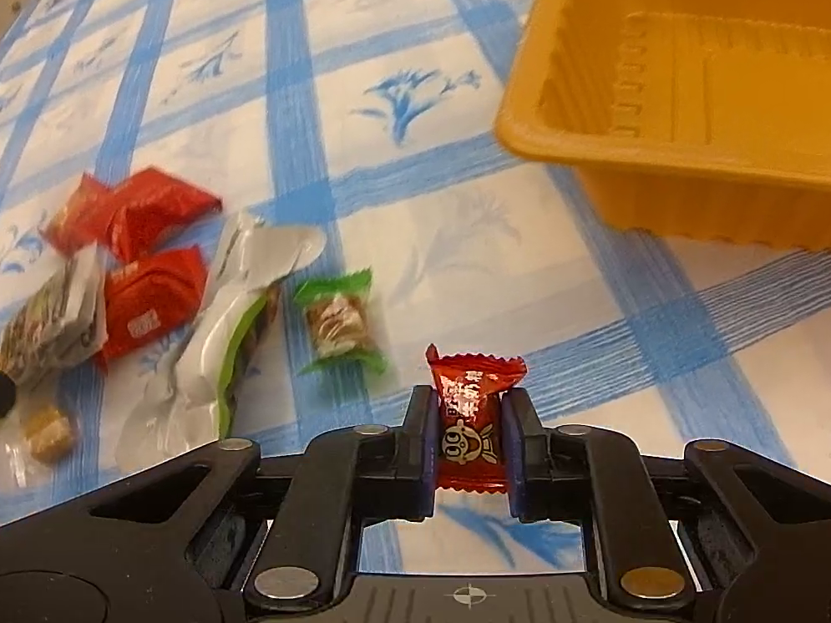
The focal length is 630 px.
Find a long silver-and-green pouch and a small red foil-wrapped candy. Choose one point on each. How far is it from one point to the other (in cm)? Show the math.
Long silver-and-green pouch: at (228, 343), depth ≈ 20.6 cm
Small red foil-wrapped candy: at (470, 422), depth ≈ 12.0 cm
Difference in the image plane ≈ 8.4 cm
Depth difference = 20.6 - 12.0 = 8.6 cm
Total distance = √(difference in the image plane² + depth difference²) = √(8.4² + 8.6²) = 12.0 cm
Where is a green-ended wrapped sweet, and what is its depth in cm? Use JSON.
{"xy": [336, 322], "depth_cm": 21.9}
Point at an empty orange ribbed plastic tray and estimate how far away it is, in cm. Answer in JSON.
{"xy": [788, 76], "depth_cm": 27.8}
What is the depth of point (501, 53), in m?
0.322
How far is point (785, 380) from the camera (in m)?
0.188
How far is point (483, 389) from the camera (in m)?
0.124
